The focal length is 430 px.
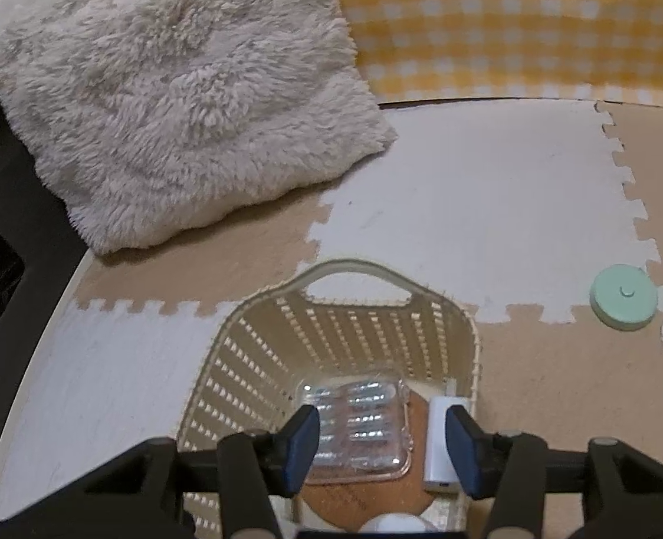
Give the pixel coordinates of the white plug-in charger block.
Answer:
(438, 444)

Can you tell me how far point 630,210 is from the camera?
12.05 inches

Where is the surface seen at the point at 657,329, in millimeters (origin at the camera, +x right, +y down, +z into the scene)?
(221, 38, 239)

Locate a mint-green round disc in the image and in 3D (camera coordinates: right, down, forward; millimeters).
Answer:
(624, 298), at (196, 16, 249)

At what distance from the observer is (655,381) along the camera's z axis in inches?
8.60

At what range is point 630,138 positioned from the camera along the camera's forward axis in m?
0.358

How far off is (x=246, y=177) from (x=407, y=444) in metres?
0.265

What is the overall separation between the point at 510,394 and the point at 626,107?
37.0 cm

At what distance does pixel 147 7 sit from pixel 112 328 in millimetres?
299

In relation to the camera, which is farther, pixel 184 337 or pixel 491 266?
pixel 184 337

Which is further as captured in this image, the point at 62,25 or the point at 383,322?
the point at 62,25

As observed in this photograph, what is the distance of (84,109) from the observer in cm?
33.8

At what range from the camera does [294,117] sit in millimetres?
374

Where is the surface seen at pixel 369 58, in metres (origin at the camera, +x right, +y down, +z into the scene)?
(0.037, -0.236, 0.452)

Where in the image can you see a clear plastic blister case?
[356, 421]

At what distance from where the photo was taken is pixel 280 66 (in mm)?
344

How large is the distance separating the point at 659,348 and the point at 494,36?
339mm

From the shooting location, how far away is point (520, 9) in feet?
1.144

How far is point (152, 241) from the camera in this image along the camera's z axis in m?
0.434

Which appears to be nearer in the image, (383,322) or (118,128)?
(383,322)
